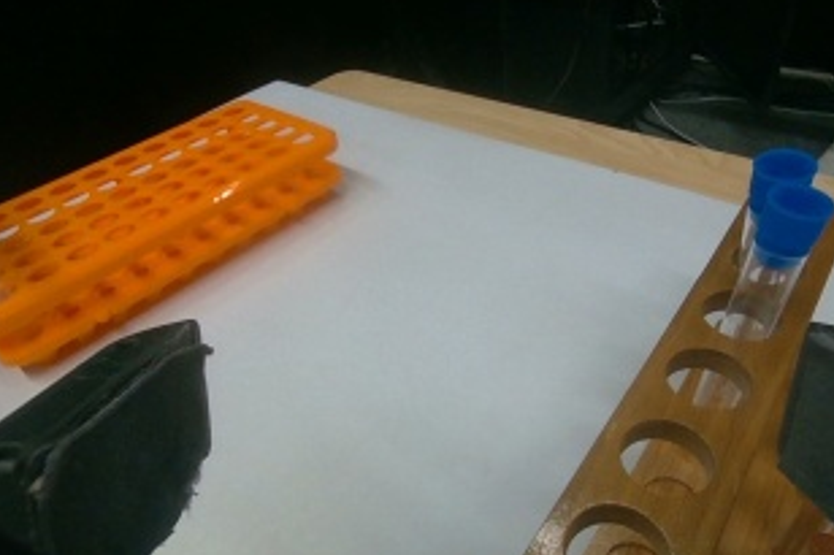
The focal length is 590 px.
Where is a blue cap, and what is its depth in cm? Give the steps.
Pixel: (797, 209)
Edge pixels: (774, 256), (808, 188)
Size in pixels = sqrt((808 - 774)**2 + (256 - 188)**2) = 76 px
Real size ~ 2.0 cm
Distance from the camera = focal length * real size / size in pixels = 590 * 2.0 / 76 = 15.5 cm
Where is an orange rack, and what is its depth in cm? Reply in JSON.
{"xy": [96, 242], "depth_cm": 33.1}
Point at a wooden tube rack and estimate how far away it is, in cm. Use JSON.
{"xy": [629, 521], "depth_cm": 14.0}
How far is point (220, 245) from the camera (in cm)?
37.0
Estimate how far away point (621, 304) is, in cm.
31.2
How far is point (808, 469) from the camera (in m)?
0.08
